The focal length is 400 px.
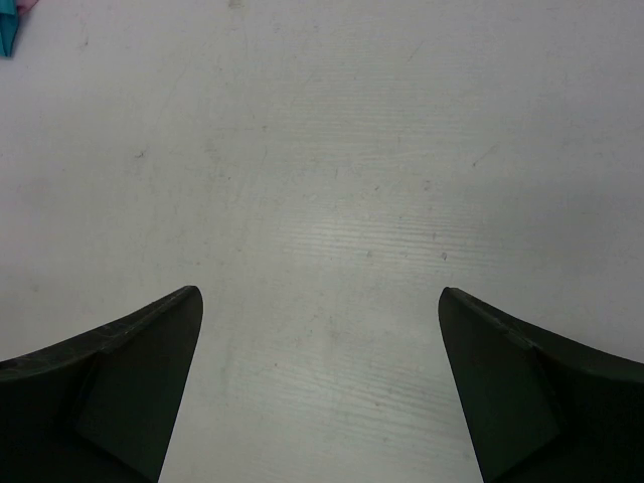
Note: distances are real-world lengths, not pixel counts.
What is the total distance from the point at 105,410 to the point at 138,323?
0.024 m

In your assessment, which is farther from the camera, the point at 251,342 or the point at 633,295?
the point at 251,342

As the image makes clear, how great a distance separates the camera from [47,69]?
0.456 metres

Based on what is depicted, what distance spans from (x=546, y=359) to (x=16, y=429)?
3.69 inches

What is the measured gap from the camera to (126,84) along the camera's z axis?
1.335 ft

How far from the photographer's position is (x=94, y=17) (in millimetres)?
438

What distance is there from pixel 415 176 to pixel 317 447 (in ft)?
0.690

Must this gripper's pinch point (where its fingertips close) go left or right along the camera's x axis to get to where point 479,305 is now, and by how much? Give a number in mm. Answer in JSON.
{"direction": "right", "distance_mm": 51}

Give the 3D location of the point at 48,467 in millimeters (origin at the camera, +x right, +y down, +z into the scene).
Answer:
(-49, 41, 70)

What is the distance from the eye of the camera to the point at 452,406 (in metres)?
0.260

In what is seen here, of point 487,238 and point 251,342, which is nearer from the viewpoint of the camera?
point 487,238

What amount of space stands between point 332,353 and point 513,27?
26.7 cm

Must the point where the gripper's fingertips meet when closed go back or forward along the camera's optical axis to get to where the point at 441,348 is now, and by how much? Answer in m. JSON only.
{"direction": "forward", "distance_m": 0.118}

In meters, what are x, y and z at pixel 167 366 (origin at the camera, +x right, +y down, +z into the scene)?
(-0.046, 0.038, 0.118)

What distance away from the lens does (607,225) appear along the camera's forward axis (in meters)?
0.242

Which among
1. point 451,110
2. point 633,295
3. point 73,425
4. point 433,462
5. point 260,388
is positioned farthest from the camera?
point 260,388

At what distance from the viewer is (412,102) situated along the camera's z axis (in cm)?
29.6

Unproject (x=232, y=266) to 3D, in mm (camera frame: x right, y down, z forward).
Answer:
(-73, 22, 334)

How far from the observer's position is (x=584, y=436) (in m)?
0.065

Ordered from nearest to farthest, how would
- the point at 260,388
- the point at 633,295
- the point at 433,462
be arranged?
the point at 633,295
the point at 433,462
the point at 260,388

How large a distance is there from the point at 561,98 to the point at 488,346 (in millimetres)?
230

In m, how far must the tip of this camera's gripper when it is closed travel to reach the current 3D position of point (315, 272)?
0.157

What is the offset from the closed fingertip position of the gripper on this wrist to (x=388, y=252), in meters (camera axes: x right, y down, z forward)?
(0.053, -0.010, 0.139)

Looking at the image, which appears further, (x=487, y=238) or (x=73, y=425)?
(x=487, y=238)

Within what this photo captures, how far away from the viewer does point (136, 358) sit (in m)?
0.099

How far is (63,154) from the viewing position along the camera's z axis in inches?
16.85

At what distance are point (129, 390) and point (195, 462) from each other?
276 mm
